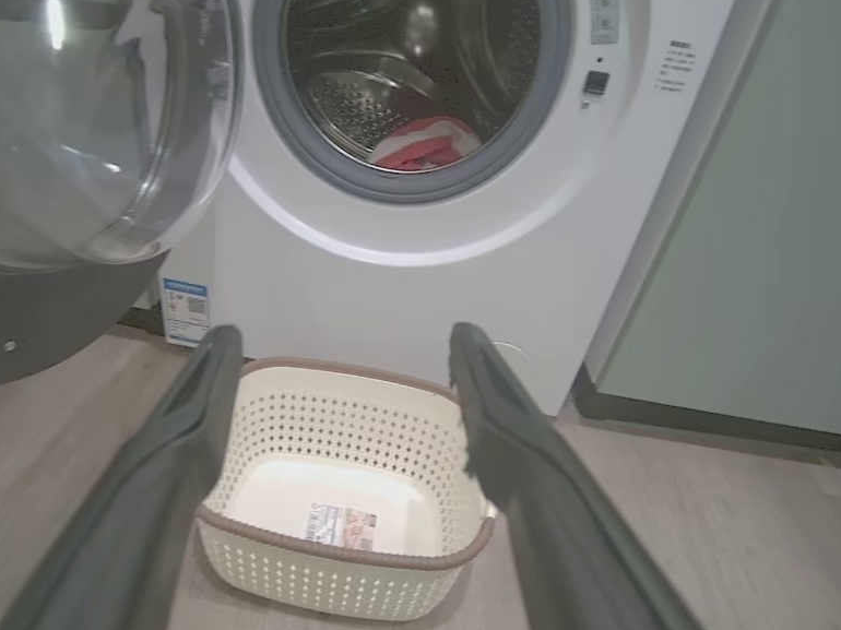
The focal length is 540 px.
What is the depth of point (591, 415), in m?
0.820
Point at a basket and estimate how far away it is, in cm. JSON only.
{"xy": [346, 441], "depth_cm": 68.1}
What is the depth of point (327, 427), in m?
0.677
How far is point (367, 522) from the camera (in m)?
0.627
